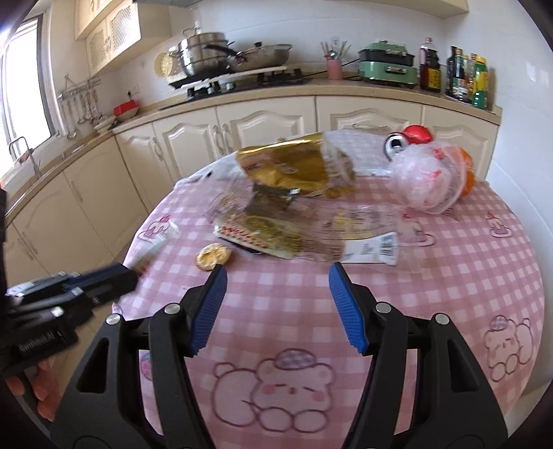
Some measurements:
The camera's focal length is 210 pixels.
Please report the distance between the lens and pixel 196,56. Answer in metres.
The depth is 0.841 m.
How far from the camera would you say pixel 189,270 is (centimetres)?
Pixel 189,270 sits about 19.1 cm away.
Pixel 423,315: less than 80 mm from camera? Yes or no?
no
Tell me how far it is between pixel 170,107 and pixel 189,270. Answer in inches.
~36.7 in
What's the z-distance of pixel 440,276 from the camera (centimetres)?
I'd say 14.5 cm.
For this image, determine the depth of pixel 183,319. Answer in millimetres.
69 mm, roughly.
